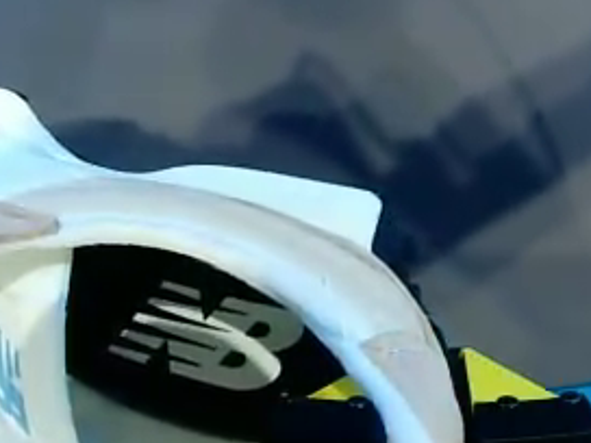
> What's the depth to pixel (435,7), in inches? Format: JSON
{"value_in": 13.6}
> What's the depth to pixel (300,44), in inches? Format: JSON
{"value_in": 13.8}
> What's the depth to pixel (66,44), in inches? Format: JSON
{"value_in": 13.7}
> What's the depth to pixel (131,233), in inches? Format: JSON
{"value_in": 3.6}
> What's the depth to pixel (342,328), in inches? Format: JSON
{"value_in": 3.3}
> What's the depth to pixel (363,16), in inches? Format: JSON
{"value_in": 13.6}
